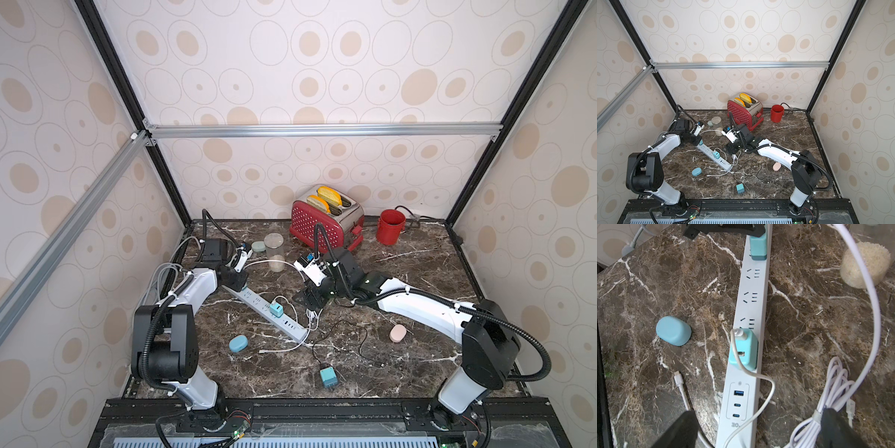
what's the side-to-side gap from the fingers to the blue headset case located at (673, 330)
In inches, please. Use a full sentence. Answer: I need to move sideways to line up with the blue headset case located at (673, 330), and the move is 5.5 inches left.
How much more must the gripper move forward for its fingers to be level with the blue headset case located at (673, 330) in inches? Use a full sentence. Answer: Along the tool axis, the blue headset case located at (673, 330) sits beyond the tool tip by 7.5 inches.
